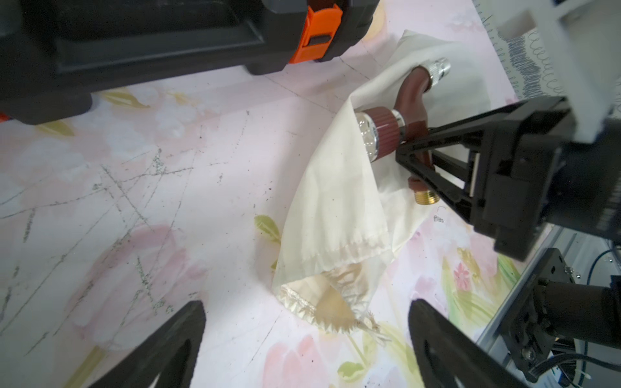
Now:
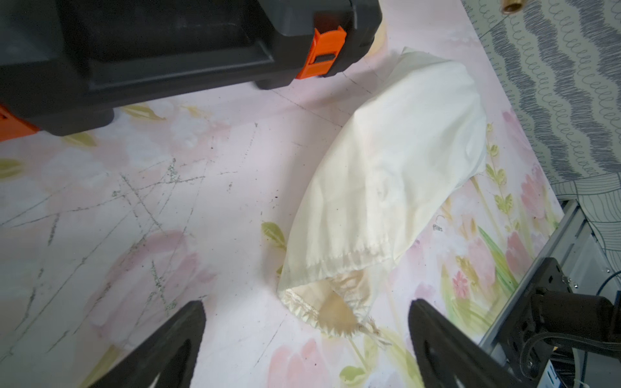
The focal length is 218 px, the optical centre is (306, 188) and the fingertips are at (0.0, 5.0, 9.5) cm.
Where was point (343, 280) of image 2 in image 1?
[340, 274]
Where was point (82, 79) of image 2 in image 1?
[47, 59]
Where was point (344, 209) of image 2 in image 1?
[340, 199]
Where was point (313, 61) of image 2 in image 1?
[307, 44]
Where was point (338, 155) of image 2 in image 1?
[333, 142]
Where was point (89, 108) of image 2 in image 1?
[60, 93]
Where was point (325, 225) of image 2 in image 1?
[321, 217]
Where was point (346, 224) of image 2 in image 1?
[342, 214]
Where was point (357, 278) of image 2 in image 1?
[355, 272]
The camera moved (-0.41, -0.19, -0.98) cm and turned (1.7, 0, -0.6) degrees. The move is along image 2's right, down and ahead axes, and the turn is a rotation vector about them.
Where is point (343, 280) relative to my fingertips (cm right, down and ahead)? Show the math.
Match in image 1: (340, 274)
Lens distortion: small
Corrected for the turn = (340, 274) rotated by (-1.7, 0, 0.6) degrees = (339, 282)
Shift in x = 339 - 343 = -4 px, too small to triangulate
Depth by eye: about 16.9 cm
Right of the camera: about 2.8 cm
Down from the camera: about 6.6 cm
Offset = (right, down, depth) - fingertips = (2.8, 6.6, 16.9) - (0.0, 5.0, 9.5) = (2.8, 1.6, 7.4) cm
Would closing now pinch that exact spot? no
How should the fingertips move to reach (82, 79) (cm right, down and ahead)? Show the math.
Match in image 1: (47, 59)
Lens distortion: small
Corrected for the turn = (47, 59) rotated by (-1.7, 0, 0.6) degrees = (53, 65)
Shift in x = 53 - 82 = -29 px
Pixels from centre = 53 - 306 = -253 px
Depth = (focal length * move right - pixels from centre * move ahead) / shift = (218 * (-0.41) - (-253) * (-0.98)) / (-29) = (-89.38 - 247.94) / (-29) = -337.32 / (-29) = 11.6 cm
Right of the camera: about -12.0 cm
Down from the camera: about -5.5 cm
Offset = (right, down, depth) - fingertips = (-12.0, -5.5, 11.6) - (0.0, 5.0, 9.5) = (-12.0, -10.5, 2.1) cm
Would closing now pinch that exact spot? no
